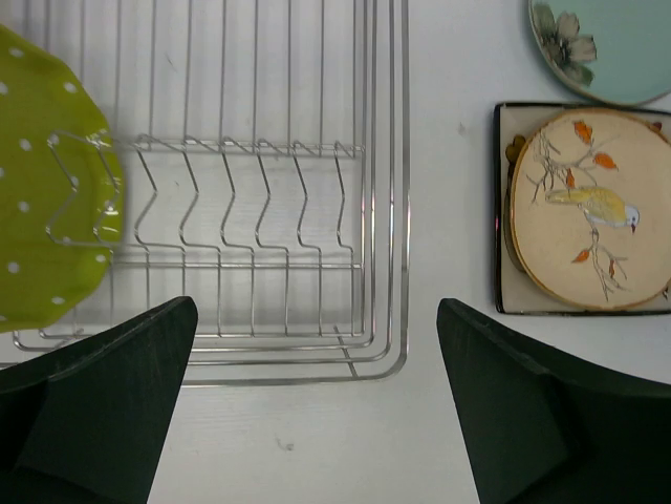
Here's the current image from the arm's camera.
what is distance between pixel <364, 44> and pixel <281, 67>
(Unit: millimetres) 86 millimetres
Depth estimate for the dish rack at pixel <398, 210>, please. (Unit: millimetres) 403 millimetres
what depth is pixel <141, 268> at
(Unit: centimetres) 37.2 centimetres
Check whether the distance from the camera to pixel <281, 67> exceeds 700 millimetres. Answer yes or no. no
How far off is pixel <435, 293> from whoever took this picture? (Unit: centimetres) 40.5 centimetres
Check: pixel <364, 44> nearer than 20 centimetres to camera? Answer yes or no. no
